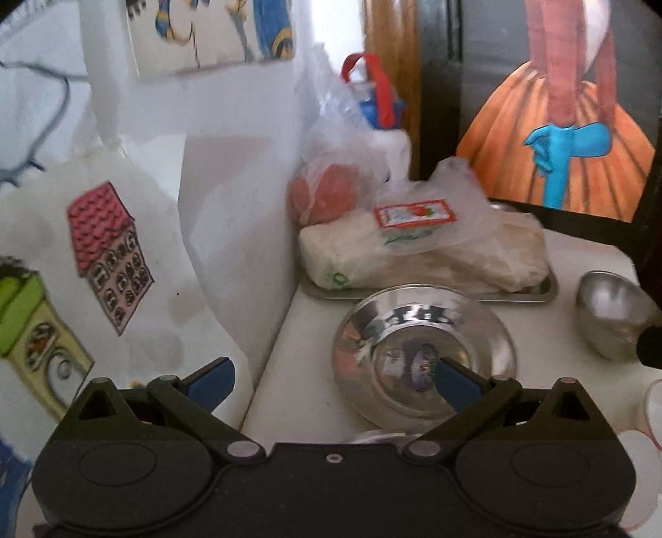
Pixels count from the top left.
Q: is pixel (537,336) further away than 14 cm from cam
Write 1 for yes and 0 for no.
A: 1
Q: If I'm looking through this camera, how far away is the steel tray at (534,290), in centimetres?
A: About 29.9 cm.
Q: Please compare pixel (474,121) and pixel (195,239) and say which is nearer to the camera.
A: Pixel (195,239).
Q: Pixel (288,260) and the steel tray at (534,290): distance, in centimetres?
A: About 27.9 cm.
